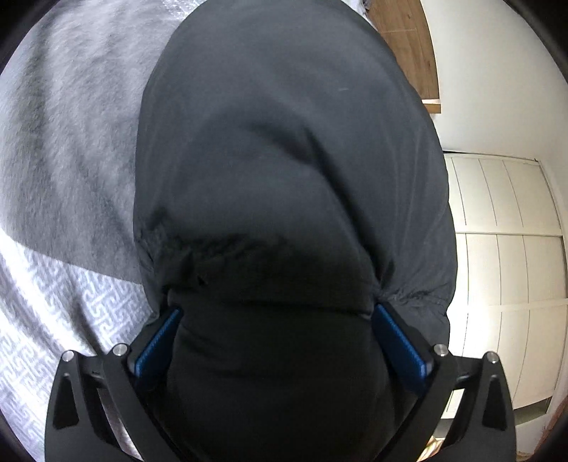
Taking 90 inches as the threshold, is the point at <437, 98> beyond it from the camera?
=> No.
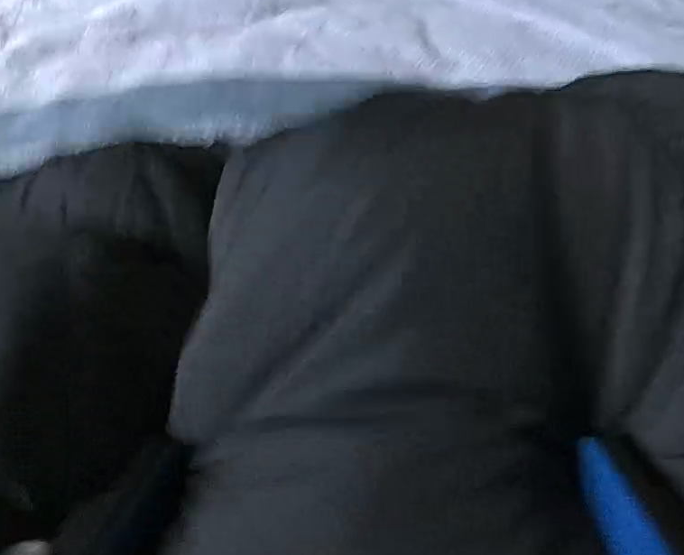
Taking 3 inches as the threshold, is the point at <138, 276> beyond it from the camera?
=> Yes.
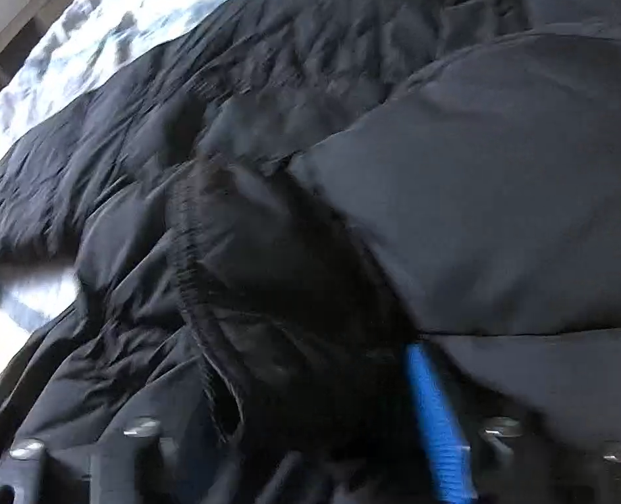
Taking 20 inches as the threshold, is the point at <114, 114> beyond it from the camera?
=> No.
